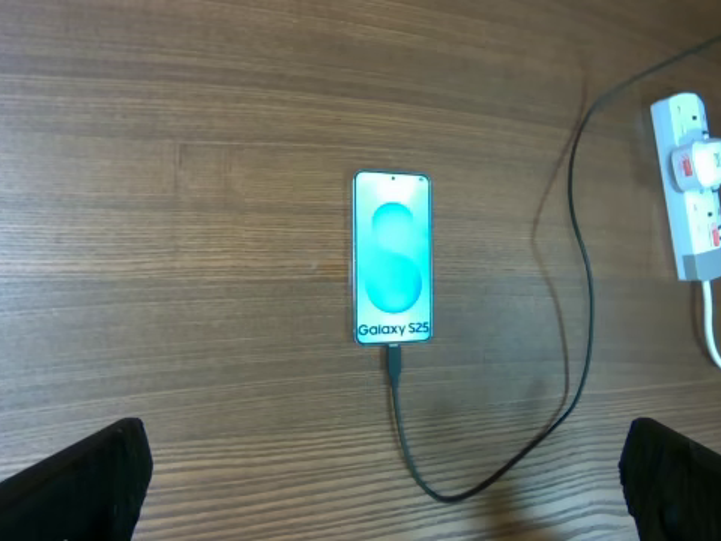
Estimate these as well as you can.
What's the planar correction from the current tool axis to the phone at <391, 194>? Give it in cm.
right: 0.1 cm and down: 5.3 cm

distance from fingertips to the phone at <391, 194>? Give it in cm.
33.8 cm

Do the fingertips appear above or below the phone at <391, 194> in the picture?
below

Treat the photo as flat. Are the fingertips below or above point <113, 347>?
below

